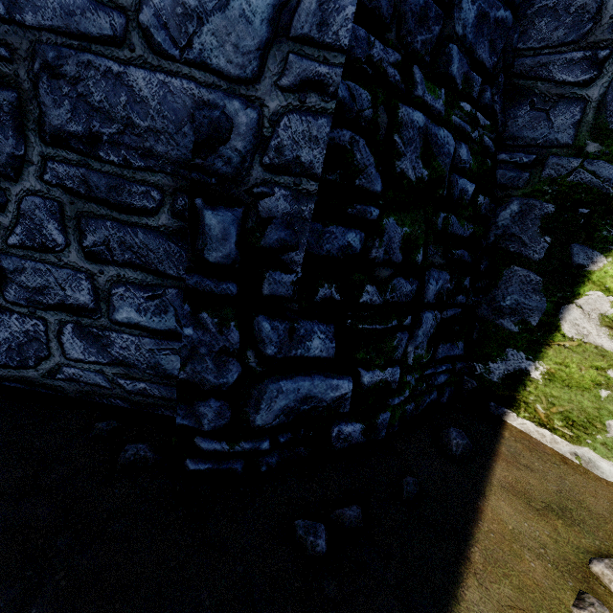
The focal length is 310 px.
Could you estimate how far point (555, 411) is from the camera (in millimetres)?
3184

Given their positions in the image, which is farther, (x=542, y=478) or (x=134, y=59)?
(x=542, y=478)

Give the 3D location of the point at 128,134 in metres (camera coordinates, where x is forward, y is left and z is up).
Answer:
(1.79, 1.04, 1.01)

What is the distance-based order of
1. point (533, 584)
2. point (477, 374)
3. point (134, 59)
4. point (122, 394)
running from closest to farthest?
point (134, 59), point (533, 584), point (122, 394), point (477, 374)

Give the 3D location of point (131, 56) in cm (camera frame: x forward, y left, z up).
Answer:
(165, 94, 135)

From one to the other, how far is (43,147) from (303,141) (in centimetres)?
155

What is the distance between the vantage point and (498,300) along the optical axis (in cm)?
343

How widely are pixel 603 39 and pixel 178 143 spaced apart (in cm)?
366

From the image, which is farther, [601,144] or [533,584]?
[601,144]

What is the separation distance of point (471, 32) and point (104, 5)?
9.07 ft

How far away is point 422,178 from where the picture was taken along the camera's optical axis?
2.47m

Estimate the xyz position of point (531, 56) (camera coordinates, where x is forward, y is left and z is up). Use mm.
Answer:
(2990, -2191, 2434)

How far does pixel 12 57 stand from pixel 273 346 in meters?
2.17

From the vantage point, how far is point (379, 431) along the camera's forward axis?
282 cm

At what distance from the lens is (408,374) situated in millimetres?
2984

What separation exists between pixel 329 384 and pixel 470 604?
1.48 meters

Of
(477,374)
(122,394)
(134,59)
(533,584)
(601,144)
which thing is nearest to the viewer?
(134,59)

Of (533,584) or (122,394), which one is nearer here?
(533,584)

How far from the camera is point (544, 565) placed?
2066 millimetres

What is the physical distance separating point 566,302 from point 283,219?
2957 millimetres

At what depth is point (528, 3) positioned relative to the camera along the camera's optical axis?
2.98m

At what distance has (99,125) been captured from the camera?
5.85 ft

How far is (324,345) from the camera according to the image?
2.24 m
